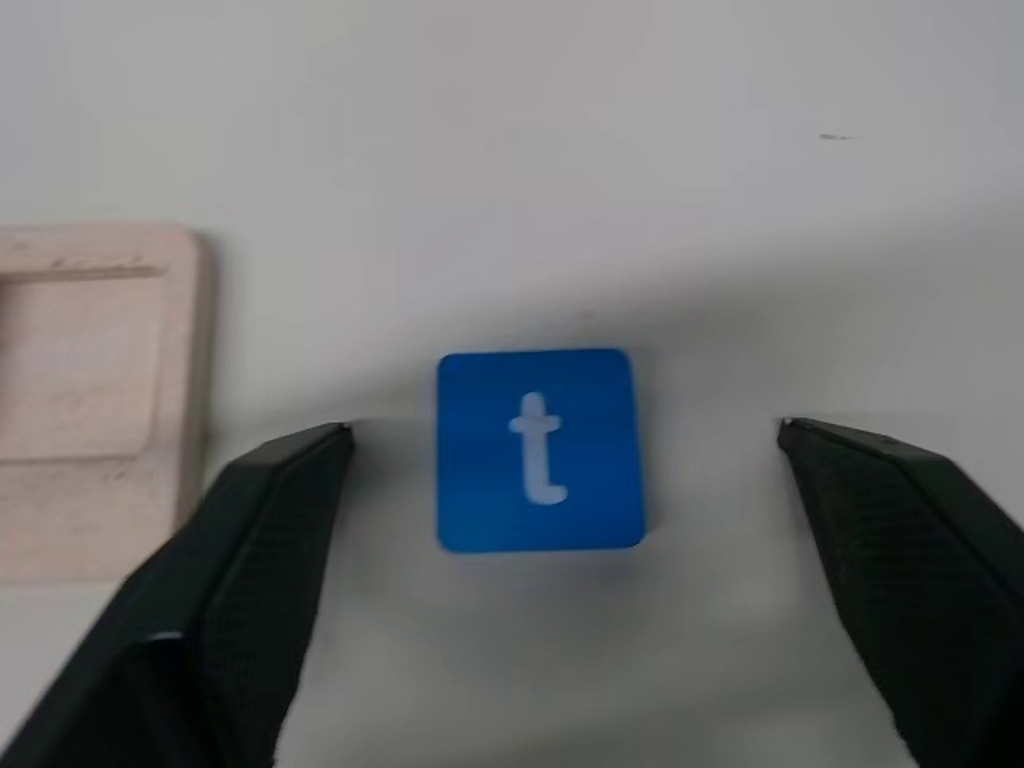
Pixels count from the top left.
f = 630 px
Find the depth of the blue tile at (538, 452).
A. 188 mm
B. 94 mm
B
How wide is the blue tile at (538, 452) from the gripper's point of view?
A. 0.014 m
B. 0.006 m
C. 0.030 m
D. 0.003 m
C
